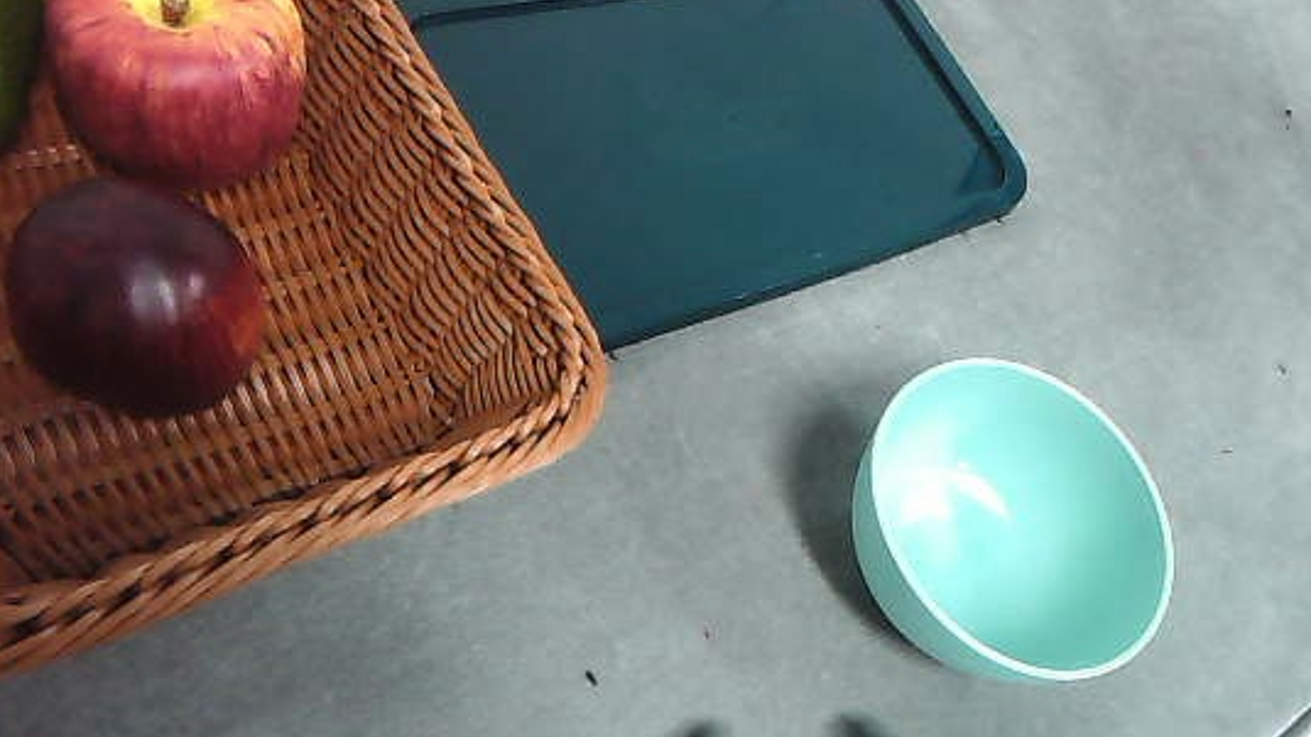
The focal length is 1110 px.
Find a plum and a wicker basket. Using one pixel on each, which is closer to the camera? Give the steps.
Plum: at (131, 295), depth ~ 28.0 cm
Wicker basket: at (444, 290), depth ~ 35.6 cm
Depths: 28.0 < 35.6
Closer: plum
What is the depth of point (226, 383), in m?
0.311
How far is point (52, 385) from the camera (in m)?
0.307
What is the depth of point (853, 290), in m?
0.472
